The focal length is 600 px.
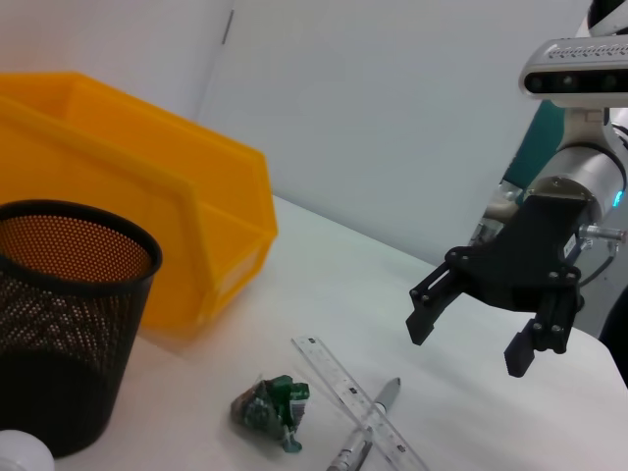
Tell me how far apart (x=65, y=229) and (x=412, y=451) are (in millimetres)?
259

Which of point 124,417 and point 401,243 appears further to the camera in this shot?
point 401,243

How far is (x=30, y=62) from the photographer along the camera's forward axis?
0.468 metres

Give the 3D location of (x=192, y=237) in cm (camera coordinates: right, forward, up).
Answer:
(-7.3, 38.2, 0.0)

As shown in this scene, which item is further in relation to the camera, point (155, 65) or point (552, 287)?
point (155, 65)

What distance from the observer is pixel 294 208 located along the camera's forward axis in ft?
2.623

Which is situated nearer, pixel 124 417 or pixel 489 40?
pixel 124 417

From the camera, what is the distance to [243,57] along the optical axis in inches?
31.20

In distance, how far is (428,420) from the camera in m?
0.448

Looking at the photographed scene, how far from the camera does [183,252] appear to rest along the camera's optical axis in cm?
38.8

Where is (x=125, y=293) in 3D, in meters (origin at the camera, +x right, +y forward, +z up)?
(-0.083, 0.273, -0.026)

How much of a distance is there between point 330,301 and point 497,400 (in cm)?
17.1

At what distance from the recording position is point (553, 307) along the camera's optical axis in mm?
380

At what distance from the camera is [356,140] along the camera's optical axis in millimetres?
786

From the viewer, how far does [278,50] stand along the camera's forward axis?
77.9 centimetres

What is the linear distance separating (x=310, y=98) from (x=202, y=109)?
0.504 feet

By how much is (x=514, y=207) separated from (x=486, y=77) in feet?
2.189
